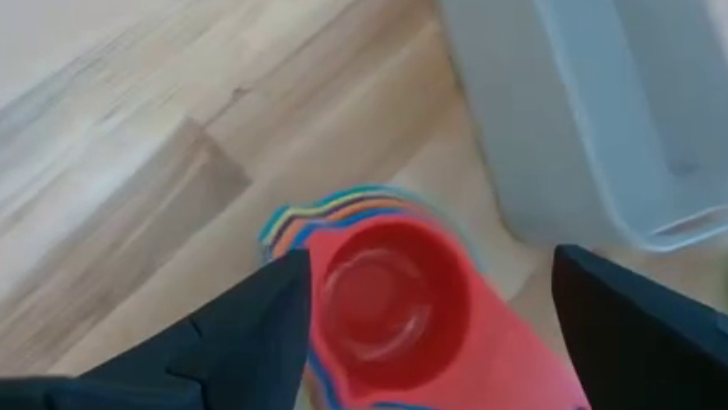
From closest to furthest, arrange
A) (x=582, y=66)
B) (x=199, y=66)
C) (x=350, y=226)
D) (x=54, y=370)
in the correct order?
1. (x=350, y=226)
2. (x=54, y=370)
3. (x=199, y=66)
4. (x=582, y=66)

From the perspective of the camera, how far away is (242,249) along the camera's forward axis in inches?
9.34

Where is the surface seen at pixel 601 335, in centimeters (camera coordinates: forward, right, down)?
(8.7, 3.8, 2.1)

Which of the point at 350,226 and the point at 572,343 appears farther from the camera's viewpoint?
the point at 350,226

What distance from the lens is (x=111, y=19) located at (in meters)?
0.233

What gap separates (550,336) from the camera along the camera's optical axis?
0.917 feet

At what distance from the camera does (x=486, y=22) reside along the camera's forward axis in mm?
245

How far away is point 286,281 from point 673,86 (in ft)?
1.027

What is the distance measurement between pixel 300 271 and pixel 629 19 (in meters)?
0.300

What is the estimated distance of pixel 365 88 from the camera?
0.267 m

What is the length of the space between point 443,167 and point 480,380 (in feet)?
0.371

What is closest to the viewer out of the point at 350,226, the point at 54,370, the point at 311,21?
the point at 350,226

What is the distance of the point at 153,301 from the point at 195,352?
0.171m

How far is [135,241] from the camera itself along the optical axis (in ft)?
0.735

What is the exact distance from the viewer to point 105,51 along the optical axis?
230mm

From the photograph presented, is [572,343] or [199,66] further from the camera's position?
[199,66]

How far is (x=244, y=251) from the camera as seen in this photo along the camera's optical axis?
237 mm

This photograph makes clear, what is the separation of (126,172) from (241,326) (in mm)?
177

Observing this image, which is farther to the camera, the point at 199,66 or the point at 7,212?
the point at 199,66

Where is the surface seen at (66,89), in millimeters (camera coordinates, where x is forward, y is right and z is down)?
(224, -122, -47)

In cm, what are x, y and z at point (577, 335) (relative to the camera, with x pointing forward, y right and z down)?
(9.5, 3.7, 2.3)

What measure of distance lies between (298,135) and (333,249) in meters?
0.086

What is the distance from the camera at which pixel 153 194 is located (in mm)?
229
